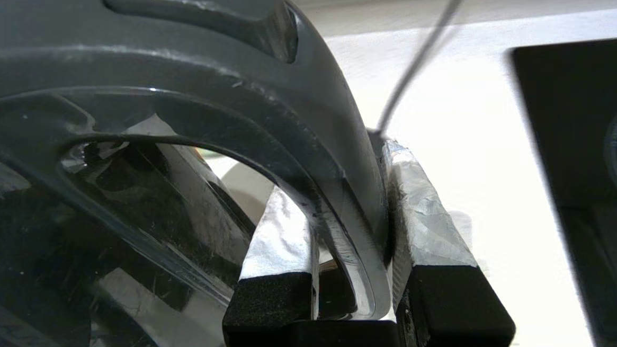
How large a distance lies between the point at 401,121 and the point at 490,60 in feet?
0.464

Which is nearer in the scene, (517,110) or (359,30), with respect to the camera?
(517,110)

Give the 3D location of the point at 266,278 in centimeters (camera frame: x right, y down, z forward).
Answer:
(-0.9, 2.3, 7.8)

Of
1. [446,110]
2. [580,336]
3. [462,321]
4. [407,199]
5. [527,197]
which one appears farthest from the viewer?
[446,110]

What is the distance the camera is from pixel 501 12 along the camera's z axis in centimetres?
43.2

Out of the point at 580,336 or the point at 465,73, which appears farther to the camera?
the point at 465,73

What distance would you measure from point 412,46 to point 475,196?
22.2cm

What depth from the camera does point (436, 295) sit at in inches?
2.72

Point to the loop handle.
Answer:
(343, 201)

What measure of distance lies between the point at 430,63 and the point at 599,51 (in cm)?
18.9

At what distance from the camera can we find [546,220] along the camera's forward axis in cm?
32.2

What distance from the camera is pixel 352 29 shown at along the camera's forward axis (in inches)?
18.49

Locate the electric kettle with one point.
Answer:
(152, 84)

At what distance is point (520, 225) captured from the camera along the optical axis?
32.5 cm

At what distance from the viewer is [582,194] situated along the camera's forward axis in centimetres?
32.3

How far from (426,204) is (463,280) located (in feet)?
0.079

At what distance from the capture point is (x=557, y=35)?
41.6 cm

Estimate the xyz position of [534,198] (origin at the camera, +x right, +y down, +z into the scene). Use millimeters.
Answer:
(223, 25, 334)

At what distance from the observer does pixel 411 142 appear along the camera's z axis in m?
0.389
